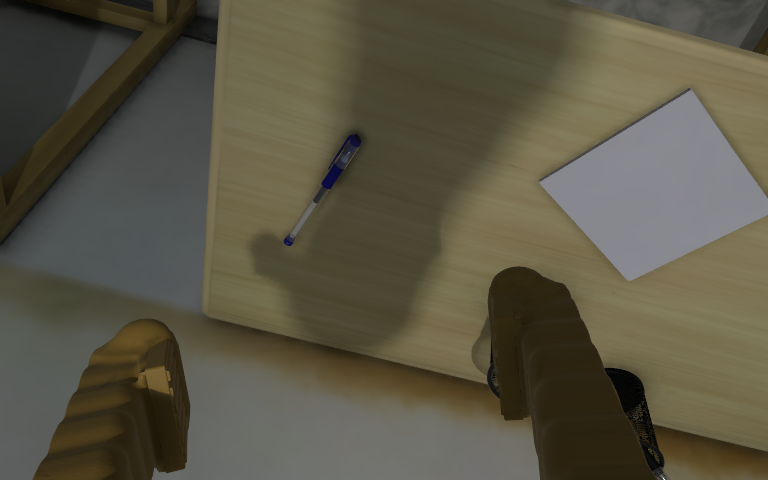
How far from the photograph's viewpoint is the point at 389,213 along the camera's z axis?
649mm

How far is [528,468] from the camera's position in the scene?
740mm

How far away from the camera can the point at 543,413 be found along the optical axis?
141mm

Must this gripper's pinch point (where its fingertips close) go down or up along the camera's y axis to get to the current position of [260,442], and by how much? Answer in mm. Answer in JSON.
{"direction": "down", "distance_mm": 171}

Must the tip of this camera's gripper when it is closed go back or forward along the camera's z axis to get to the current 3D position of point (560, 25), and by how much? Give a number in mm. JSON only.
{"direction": "forward", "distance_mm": 282}

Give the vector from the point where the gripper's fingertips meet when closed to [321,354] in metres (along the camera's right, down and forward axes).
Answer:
(-0.059, 0.098, 0.563)

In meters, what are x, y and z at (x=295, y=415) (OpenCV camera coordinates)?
(-0.096, 0.190, 0.724)

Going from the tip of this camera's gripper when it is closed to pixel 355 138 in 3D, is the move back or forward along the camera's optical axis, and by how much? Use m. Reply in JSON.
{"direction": "forward", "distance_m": 0.358}

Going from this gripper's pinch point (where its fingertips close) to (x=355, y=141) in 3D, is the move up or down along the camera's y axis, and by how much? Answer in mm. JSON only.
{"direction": "up", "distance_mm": 125}

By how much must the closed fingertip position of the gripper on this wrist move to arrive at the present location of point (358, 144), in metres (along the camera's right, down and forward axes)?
(-0.007, -0.123, 0.361)

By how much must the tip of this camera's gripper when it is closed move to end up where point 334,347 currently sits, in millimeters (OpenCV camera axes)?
(-43, 89, 559)

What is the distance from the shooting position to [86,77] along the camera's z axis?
3.635ft

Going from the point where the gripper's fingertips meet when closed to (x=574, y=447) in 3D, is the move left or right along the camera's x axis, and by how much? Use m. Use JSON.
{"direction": "right", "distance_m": 0.050}

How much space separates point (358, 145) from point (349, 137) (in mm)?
11

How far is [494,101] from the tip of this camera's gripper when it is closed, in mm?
379

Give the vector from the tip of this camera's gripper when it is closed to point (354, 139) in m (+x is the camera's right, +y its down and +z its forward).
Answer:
(-0.010, -0.127, 0.358)

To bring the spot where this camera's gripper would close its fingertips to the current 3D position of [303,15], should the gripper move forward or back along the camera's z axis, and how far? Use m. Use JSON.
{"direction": "forward", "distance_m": 0.301}

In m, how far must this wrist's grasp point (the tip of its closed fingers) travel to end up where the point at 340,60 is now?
0.373

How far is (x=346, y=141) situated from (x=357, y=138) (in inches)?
0.41
